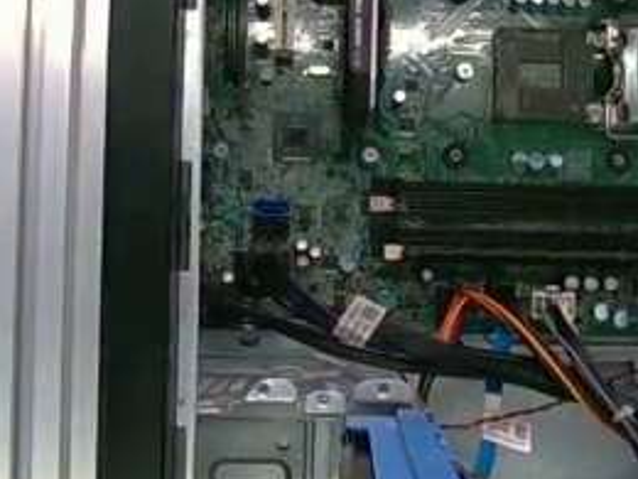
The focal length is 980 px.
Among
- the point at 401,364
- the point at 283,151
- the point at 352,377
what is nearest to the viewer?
the point at 401,364

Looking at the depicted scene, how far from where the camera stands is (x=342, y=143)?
0.439 meters

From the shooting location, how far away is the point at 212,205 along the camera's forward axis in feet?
1.419

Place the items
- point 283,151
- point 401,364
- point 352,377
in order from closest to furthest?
point 401,364, point 352,377, point 283,151

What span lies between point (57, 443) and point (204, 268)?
107 mm

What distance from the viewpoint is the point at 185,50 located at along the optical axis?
286 mm

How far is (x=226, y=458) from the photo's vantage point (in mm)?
442

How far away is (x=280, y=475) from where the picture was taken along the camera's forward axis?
0.442 m

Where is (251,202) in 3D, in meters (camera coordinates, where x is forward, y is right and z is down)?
(0.434, -0.029, -0.016)

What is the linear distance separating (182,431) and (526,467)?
22.2 cm

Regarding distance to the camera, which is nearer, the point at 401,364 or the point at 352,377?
the point at 401,364

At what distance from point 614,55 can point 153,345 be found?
270 mm

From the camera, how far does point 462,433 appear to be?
391mm

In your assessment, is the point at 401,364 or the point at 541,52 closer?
the point at 401,364

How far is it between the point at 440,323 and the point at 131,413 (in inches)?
7.32

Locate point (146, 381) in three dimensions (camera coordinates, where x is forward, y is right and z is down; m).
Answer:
(0.274, -0.048, 0.040)

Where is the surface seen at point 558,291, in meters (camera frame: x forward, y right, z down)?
(0.420, 0.104, 0.023)

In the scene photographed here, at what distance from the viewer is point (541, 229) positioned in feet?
1.412

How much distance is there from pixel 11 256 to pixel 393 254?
0.580 feet

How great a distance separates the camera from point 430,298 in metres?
0.430

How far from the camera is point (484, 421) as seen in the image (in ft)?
1.251

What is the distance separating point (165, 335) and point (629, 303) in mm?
243

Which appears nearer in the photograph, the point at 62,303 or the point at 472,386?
the point at 472,386
